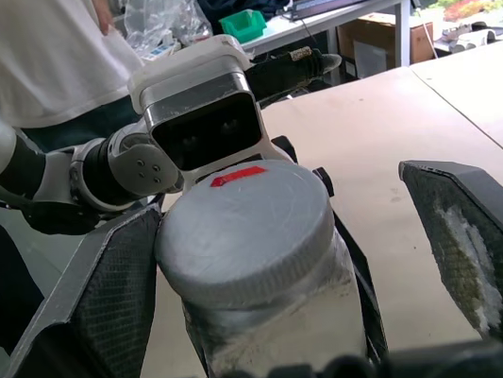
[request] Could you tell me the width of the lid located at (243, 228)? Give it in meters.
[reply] 0.044
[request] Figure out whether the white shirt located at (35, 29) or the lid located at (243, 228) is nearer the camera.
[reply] lid
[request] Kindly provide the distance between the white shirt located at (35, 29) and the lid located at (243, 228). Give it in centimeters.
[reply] 109.4
